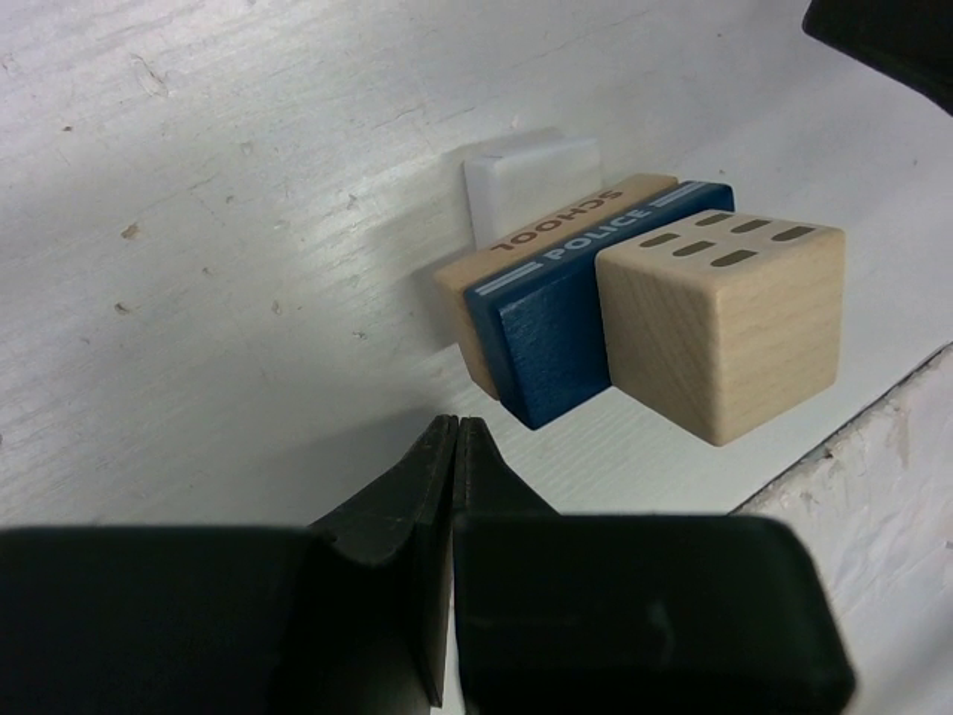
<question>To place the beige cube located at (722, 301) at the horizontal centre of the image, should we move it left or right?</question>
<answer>left</answer>
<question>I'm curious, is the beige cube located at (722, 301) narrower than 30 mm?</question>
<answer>nope</answer>
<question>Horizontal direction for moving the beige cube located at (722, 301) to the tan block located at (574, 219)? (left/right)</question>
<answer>left</answer>
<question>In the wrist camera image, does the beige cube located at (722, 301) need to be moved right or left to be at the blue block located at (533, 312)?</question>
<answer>left</answer>
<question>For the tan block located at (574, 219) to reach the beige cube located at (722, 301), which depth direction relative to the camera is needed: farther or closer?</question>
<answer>closer</answer>
